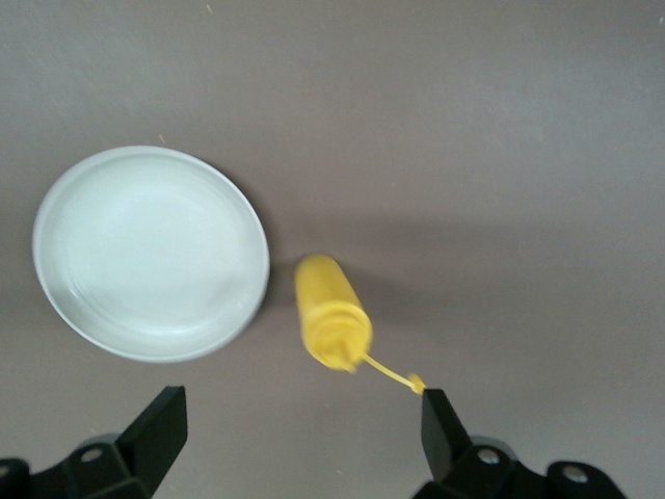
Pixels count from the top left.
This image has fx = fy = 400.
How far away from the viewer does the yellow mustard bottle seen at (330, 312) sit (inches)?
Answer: Around 11.0 in
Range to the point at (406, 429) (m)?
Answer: Around 0.473 m
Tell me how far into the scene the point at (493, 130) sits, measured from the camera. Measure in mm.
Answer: Around 397 mm
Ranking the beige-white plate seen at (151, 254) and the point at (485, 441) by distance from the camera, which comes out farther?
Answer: The point at (485, 441)
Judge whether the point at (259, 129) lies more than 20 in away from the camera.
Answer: Nope
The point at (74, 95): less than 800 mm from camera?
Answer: Yep
